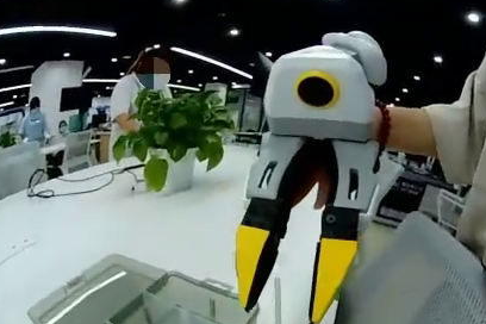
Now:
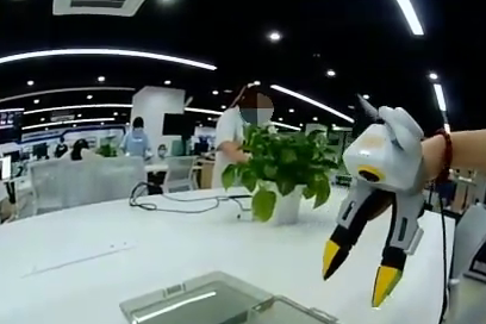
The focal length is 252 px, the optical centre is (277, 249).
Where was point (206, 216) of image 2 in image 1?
[101, 193]
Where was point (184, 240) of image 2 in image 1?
[80, 224]
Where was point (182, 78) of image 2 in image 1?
[81, 48]
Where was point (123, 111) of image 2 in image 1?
[22, 92]
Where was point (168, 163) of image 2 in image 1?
[66, 141]
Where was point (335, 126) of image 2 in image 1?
[235, 84]
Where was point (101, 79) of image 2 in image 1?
[2, 61]
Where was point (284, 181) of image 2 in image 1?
[175, 147]
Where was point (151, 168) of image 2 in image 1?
[50, 150]
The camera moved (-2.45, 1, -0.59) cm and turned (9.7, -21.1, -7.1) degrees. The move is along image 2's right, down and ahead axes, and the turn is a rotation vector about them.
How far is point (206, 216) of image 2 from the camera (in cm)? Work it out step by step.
Same point in image 1: (101, 193)
Lens distortion: too large to triangulate
Depth by eye ≈ 79.0 cm
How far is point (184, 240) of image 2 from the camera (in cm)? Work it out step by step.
Same point in image 1: (80, 224)
Lens distortion: too large to triangulate
Depth by eye ≈ 57.0 cm
